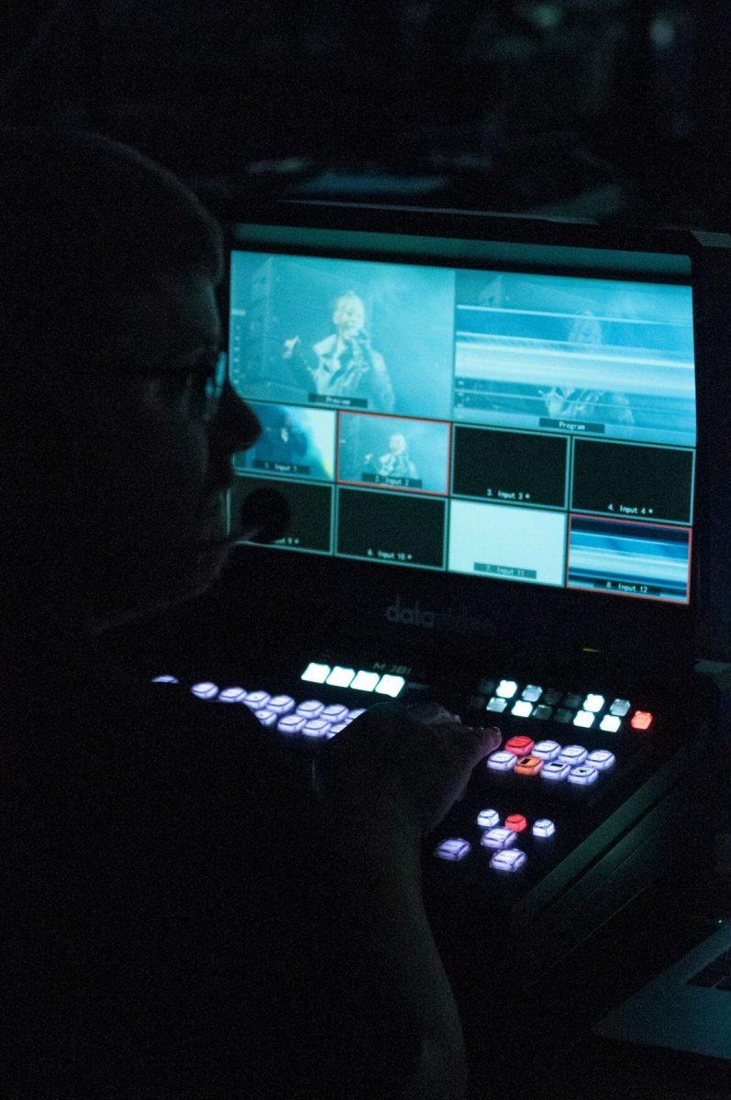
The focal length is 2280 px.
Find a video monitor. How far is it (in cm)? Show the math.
Pixel: (470, 406)
Edges: (229, 330), (694, 472)
Span in the image = √((694 − 229)² + (472 − 330)²) = 486 px
Physical span ≈ 33.0 cm
Depth = focal length × physical span / span in the image = 2280 × 33.0 / 486 = 154.8 cm
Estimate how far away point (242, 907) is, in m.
1.149
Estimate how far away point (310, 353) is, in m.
1.595
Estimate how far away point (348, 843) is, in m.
1.264
